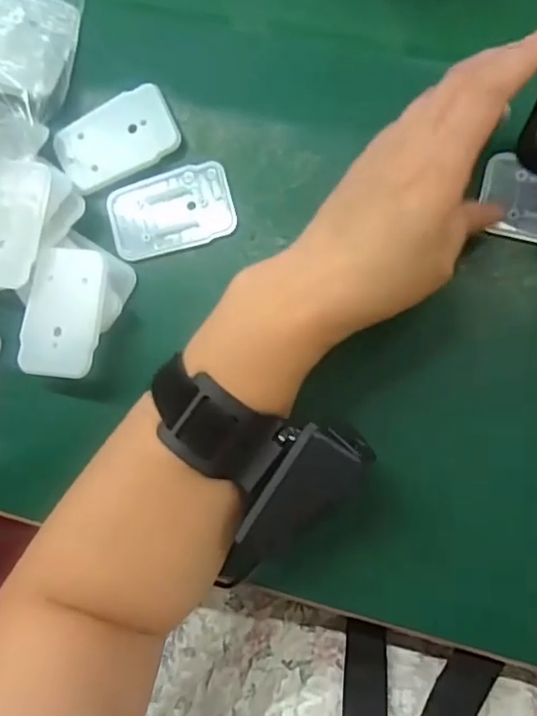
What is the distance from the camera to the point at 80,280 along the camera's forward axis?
316 millimetres

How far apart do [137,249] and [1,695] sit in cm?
21.9

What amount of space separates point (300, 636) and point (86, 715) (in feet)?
0.54

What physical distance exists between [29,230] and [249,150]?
0.416 feet

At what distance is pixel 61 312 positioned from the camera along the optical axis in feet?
1.03

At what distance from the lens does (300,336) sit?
0.802 ft

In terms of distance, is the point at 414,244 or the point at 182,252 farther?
the point at 182,252

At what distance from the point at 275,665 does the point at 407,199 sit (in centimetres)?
27.9

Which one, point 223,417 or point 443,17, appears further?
point 443,17

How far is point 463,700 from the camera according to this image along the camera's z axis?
0.29m

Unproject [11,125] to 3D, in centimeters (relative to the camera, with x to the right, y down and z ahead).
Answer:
(-13.6, -12.3, 32.4)

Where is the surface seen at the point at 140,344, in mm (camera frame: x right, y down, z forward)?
(-72, -8, 337)

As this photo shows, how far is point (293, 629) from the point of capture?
0.37 metres

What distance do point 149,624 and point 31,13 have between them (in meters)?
0.33

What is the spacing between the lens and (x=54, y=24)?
341 millimetres

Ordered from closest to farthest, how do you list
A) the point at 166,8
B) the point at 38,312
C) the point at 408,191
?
the point at 408,191, the point at 38,312, the point at 166,8

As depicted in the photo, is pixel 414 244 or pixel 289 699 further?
pixel 289 699

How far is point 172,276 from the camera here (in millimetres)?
334

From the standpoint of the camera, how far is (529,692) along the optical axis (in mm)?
319

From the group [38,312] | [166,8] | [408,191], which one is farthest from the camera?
[166,8]

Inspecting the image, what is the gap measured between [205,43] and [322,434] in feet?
0.80

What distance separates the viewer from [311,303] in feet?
0.80

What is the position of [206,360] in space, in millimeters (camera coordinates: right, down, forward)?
(-26, 1, 252)
